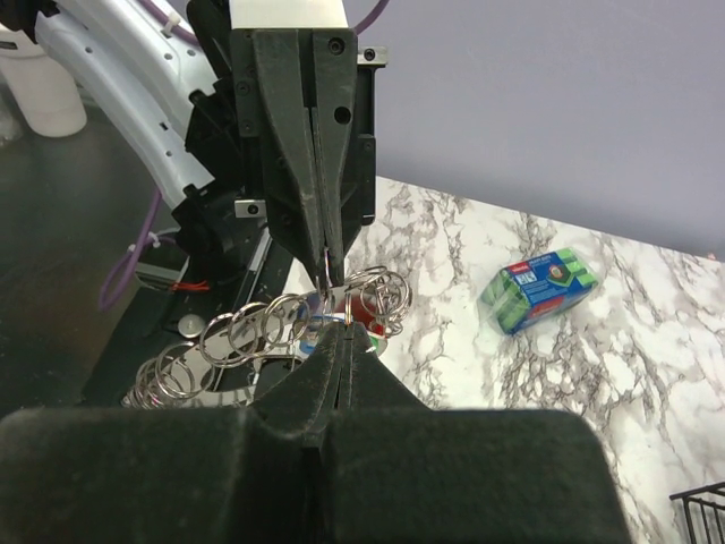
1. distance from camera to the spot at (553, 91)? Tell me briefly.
The spot at (553, 91) appears at a camera distance of 24.3 inches.
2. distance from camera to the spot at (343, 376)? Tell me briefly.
The spot at (343, 376) appears at a camera distance of 3.8 inches.
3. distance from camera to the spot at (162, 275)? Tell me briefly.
The spot at (162, 275) appears at a camera distance of 21.3 inches.
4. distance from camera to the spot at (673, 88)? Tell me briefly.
The spot at (673, 88) appears at a camera distance of 23.3 inches.
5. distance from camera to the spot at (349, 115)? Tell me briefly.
The spot at (349, 115) appears at a camera distance of 8.2 inches.
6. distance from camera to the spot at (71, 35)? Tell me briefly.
The spot at (71, 35) appears at a camera distance of 15.2 inches.
